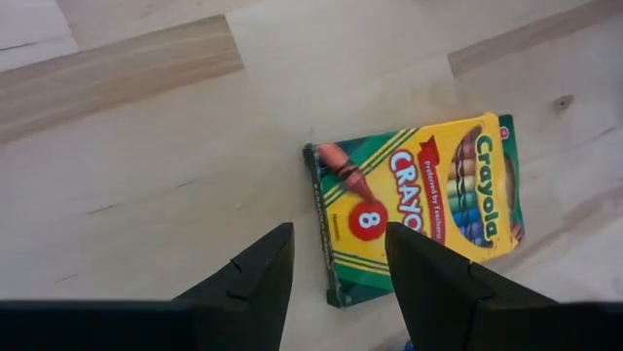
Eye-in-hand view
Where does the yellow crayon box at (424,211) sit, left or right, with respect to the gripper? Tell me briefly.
Looks like right.
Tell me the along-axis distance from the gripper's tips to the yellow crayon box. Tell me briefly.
Something like 3.1 centimeters.
